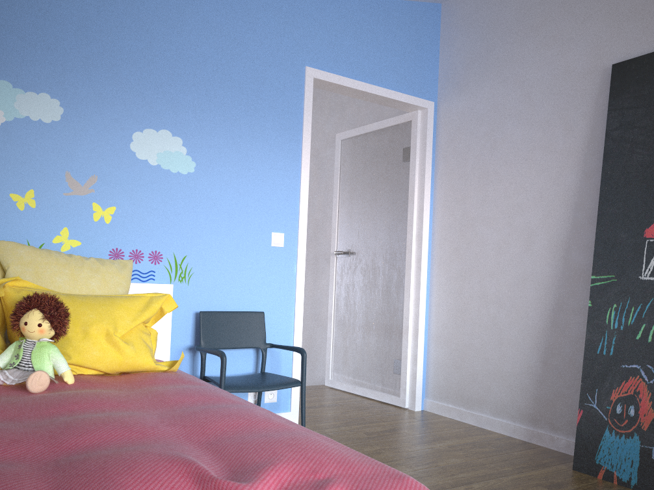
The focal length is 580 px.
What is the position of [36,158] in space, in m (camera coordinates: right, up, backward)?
(-1.34, 0.40, -2.67)

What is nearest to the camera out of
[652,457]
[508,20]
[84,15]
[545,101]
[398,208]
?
[652,457]

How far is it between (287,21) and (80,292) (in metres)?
1.99

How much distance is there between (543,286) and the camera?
3219 mm

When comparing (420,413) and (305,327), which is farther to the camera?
(305,327)

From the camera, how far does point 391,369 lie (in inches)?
160

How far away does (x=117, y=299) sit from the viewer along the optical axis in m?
2.26

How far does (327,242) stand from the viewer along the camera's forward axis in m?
5.10

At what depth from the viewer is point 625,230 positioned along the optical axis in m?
2.74

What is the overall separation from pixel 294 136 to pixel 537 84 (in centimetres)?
143

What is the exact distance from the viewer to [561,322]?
3.10 metres

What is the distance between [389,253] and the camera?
4178 mm

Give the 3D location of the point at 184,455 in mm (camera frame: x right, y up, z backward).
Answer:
(-299, -442, -1182)

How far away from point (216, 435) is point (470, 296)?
255 cm

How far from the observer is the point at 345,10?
144 inches

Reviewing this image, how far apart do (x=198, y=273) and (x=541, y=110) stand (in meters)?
2.13

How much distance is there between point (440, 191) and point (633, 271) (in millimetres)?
1533

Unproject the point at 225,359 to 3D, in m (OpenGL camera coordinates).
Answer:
(-0.48, -0.54, -2.66)

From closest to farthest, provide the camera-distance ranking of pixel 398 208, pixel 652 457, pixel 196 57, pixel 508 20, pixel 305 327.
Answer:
pixel 652 457 < pixel 196 57 < pixel 508 20 < pixel 398 208 < pixel 305 327

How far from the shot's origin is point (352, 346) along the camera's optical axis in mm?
4431

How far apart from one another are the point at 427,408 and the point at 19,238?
8.86ft

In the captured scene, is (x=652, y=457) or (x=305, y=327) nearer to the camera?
(x=652, y=457)
